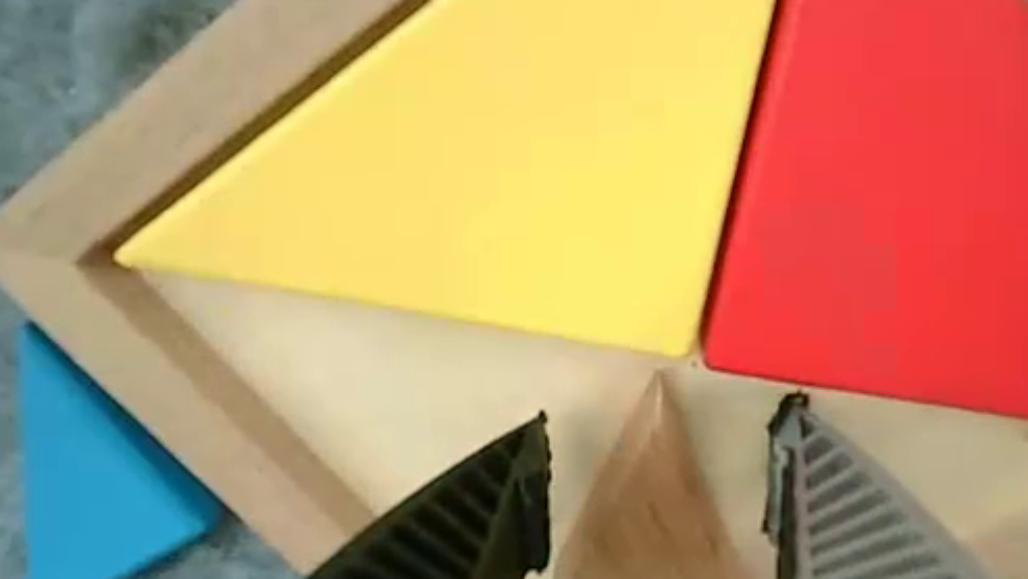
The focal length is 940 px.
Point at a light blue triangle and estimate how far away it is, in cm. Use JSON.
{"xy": [98, 477], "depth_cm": 12.1}
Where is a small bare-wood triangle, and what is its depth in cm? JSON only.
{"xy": [650, 530], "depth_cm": 11.9}
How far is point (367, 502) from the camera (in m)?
0.13
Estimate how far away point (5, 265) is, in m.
0.11
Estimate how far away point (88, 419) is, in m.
0.12
